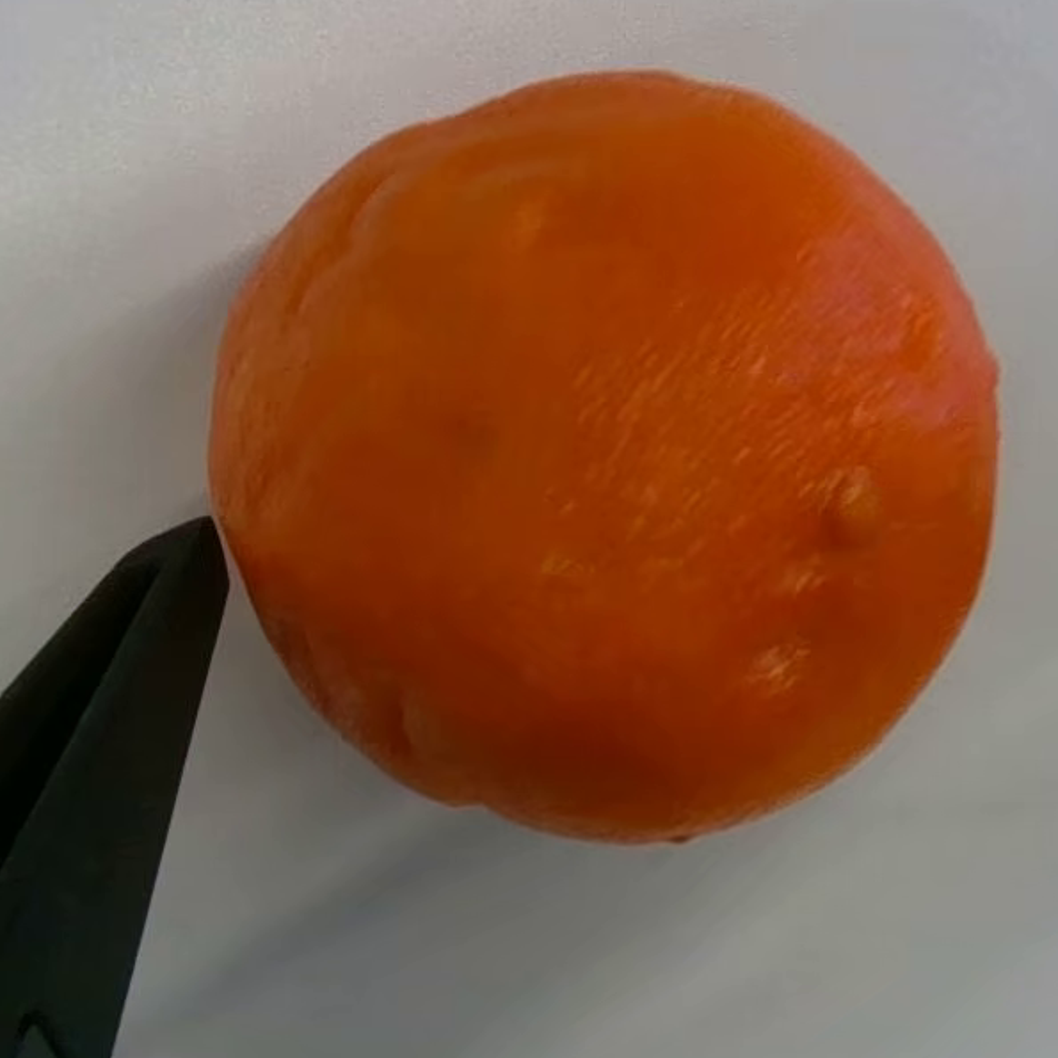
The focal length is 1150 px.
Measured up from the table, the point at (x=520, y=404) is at 7.1cm.
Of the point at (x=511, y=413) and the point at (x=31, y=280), the point at (x=511, y=413) is higher.
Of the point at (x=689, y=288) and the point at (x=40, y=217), the point at (x=689, y=288) is higher.
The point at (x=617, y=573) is 7.4cm above the table.
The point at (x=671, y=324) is 7.3cm above the table.
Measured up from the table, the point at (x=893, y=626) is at 7.3cm.
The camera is 14.9cm above the table.
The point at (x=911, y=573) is 7.3cm above the table.
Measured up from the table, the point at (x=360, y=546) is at 6.5cm.
